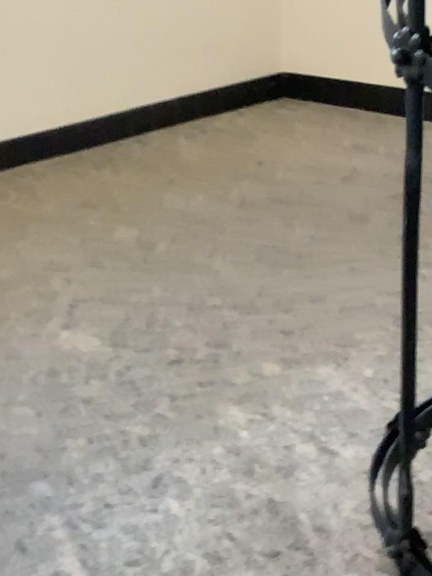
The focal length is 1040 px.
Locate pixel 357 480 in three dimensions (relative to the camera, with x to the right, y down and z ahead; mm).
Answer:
(210, 288, 1566)

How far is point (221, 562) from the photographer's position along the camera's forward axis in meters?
1.38

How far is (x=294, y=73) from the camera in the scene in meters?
3.82

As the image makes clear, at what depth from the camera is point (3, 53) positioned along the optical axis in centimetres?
320

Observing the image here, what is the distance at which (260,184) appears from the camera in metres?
2.95

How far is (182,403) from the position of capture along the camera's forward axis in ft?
5.90

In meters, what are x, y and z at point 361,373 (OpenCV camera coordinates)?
(0.26, 0.15, 1.86)

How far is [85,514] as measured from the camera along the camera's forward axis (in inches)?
58.9

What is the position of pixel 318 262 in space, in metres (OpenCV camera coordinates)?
(0.23, -0.06, 2.37)

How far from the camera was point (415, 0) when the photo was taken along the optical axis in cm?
110

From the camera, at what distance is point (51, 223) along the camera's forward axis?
108 inches

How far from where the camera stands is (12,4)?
10.4 feet
